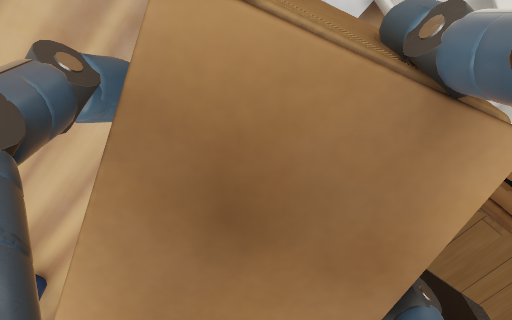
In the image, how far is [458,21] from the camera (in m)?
0.10

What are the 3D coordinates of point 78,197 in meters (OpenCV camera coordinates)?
(-0.180, 0.038, 0.414)

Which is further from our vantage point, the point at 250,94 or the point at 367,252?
the point at 367,252

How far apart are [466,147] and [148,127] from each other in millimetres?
93

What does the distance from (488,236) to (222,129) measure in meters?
1.67

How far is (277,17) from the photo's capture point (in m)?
0.10

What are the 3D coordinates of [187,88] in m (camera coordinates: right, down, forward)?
(-0.018, -0.019, 0.106)

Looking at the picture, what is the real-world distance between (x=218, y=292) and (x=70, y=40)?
0.28 m

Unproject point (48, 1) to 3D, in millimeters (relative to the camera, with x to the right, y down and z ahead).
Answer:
(-162, -124, 318)

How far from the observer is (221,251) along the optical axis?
137 millimetres

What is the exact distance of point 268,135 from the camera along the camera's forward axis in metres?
0.12

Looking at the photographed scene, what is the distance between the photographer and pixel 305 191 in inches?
4.96

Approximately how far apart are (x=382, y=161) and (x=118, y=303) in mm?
104

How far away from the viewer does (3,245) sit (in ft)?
0.21

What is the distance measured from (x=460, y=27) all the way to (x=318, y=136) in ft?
0.15

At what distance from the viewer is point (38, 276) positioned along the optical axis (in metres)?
0.46

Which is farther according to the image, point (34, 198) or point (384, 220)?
point (34, 198)

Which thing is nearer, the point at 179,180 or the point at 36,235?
the point at 179,180

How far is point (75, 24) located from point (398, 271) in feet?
1.00

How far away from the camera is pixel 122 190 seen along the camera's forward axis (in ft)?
0.40

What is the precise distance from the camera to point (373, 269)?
146 millimetres

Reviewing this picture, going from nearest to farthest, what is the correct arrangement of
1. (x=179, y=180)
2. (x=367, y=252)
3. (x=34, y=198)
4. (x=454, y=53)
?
1. (x=454, y=53)
2. (x=179, y=180)
3. (x=367, y=252)
4. (x=34, y=198)

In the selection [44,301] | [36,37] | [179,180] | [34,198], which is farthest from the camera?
[44,301]
